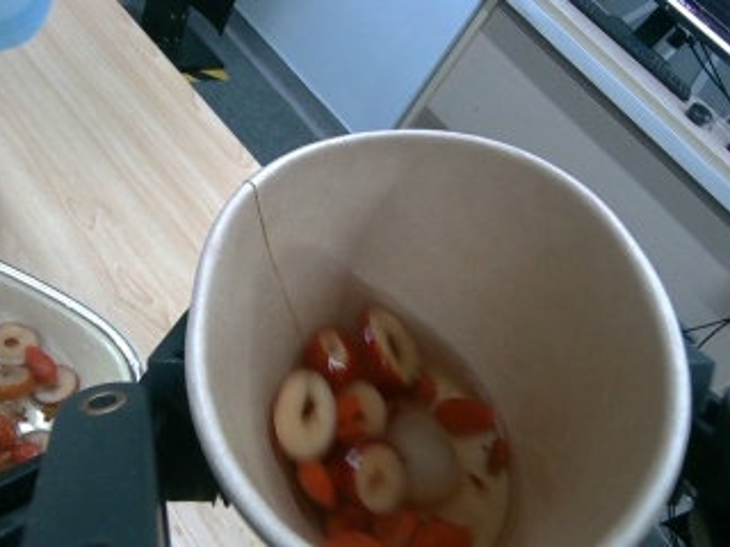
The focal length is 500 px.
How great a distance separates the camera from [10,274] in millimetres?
189

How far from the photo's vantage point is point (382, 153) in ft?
0.322

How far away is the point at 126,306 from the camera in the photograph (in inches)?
13.51

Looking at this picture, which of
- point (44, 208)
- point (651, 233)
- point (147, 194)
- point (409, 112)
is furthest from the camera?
point (409, 112)

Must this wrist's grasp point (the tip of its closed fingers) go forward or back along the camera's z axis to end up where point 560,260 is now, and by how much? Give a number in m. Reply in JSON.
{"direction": "back", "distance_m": 0.019}

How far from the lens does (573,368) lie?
93 mm

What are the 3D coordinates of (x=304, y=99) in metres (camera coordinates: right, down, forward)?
(-0.208, -0.599, 1.695)

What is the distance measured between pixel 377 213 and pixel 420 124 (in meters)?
1.534

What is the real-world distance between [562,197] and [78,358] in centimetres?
19.2

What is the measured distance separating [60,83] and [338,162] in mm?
453

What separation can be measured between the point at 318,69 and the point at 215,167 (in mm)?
1308

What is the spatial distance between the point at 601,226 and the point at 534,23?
136.3 centimetres

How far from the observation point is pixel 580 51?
3.880ft

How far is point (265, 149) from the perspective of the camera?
151.6 centimetres

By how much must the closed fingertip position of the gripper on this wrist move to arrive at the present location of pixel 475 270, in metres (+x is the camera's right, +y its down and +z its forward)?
(0.019, -0.007, 0.005)

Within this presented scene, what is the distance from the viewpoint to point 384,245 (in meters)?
0.120

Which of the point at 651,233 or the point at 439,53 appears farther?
the point at 439,53

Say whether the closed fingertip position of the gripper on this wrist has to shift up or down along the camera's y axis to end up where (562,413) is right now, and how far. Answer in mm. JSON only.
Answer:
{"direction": "down", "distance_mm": 20}

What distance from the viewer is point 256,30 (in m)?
1.714

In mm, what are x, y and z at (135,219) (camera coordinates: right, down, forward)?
(-181, -42, 389)

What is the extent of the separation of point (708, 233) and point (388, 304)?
1.321m

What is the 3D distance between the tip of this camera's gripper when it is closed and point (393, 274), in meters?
0.016

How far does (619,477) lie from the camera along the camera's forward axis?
2.76 inches

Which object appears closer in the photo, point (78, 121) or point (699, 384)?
point (699, 384)

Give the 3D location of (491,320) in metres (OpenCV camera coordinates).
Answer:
(0.031, 0.011, 0.120)

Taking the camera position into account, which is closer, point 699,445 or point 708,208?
point 699,445

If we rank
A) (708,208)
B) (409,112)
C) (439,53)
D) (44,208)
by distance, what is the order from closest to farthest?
(44,208), (708,208), (439,53), (409,112)
